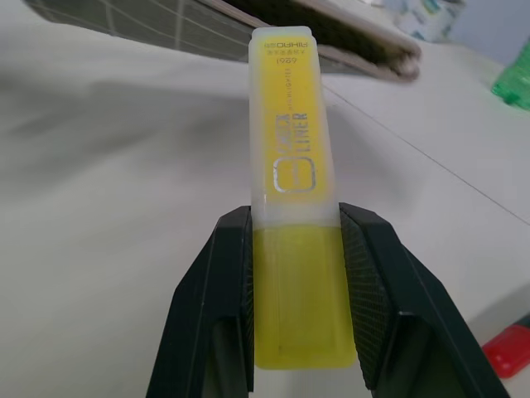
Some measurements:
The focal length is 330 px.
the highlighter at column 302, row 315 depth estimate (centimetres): 7.8
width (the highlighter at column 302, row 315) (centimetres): 2.4
